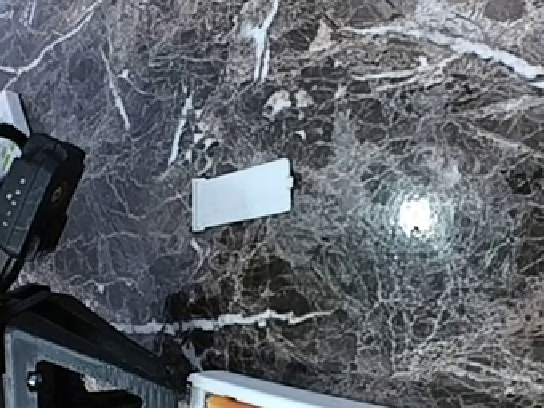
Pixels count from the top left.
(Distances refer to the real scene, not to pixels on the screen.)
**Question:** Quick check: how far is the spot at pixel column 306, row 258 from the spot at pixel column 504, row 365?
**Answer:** Roughly 9.4 cm

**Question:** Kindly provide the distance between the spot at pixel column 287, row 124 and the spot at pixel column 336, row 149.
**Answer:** Roughly 3.2 cm

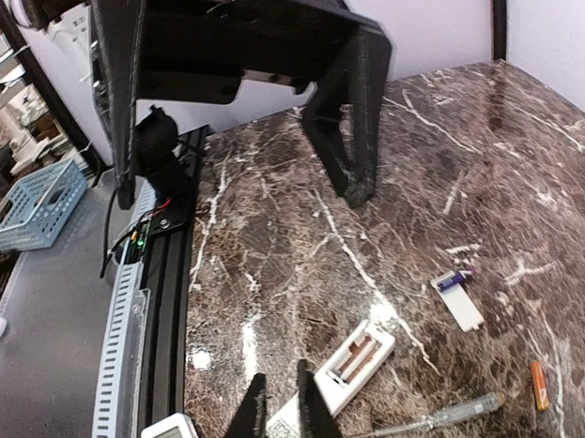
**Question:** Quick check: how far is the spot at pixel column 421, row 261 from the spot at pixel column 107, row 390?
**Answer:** Roughly 38.2 cm

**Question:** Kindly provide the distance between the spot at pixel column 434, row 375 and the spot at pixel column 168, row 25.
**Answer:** Roughly 30.4 cm

